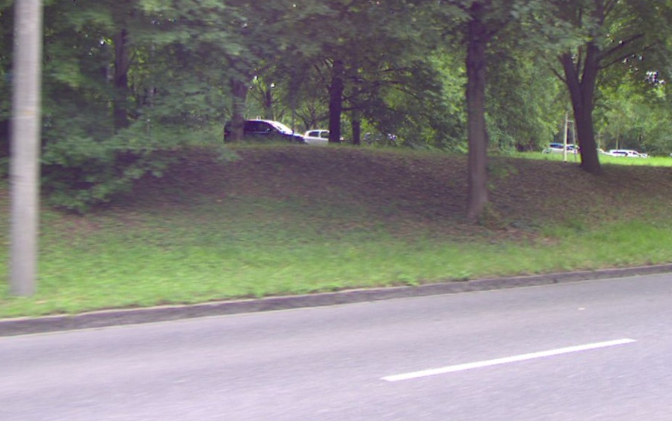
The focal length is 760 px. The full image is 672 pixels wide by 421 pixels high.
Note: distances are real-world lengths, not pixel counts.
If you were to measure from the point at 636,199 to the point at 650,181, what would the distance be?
2837 mm

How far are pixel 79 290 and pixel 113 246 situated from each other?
2.49 m

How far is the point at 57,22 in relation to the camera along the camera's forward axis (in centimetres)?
1172

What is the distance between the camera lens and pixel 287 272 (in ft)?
31.6

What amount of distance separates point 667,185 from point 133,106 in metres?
17.5

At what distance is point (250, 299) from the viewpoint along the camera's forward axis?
29.0 feet

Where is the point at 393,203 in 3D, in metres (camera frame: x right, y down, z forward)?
(1.16, -0.15, 16.29)

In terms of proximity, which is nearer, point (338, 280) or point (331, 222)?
point (338, 280)

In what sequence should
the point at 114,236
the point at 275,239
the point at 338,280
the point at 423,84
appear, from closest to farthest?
the point at 338,280
the point at 114,236
the point at 275,239
the point at 423,84

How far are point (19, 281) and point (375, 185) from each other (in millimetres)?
10134

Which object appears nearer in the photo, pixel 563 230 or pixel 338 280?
pixel 338 280

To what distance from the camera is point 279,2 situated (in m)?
13.4

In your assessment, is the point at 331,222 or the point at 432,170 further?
the point at 432,170

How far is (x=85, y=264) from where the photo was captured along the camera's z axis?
32.6 ft

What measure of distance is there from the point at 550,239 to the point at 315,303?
6701mm

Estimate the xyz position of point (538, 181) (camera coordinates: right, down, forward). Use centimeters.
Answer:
(524, -76, 2086)

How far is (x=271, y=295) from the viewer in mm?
9064

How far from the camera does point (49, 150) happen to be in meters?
11.7

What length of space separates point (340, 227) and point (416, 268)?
11.5 feet

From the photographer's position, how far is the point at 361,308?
8848 mm

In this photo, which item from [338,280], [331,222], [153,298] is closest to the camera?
[153,298]

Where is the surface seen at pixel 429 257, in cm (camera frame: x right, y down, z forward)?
(132, 65, 1145)

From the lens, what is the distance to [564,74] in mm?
23202
